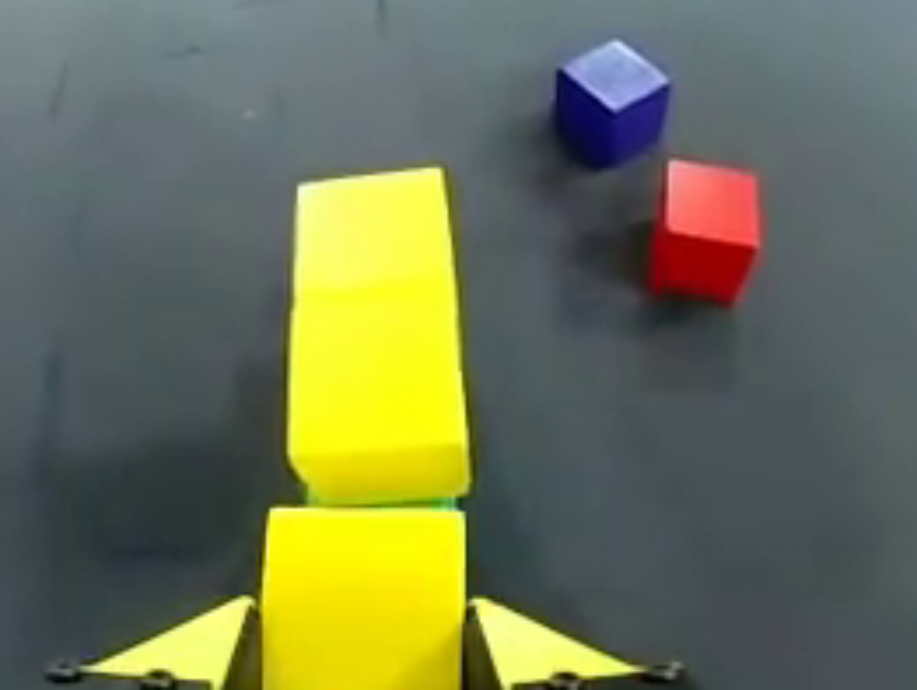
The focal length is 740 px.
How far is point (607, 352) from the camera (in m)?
0.222
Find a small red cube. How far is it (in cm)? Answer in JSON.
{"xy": [712, 208], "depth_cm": 20.7}
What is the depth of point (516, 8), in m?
0.313
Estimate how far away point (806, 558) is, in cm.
17.8
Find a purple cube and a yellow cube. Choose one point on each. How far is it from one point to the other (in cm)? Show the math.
Purple cube: pixel (610, 113), depth ≈ 23.4 cm
Yellow cube: pixel (362, 579), depth ≈ 10.8 cm
Gap across the image ≈ 14.1 cm
Depth gap = 23.4 − 10.8 = 12.6 cm
Total distance = √(gap across the image² + depth gap²) = √(14.1² + 12.6²) = 18.9 cm
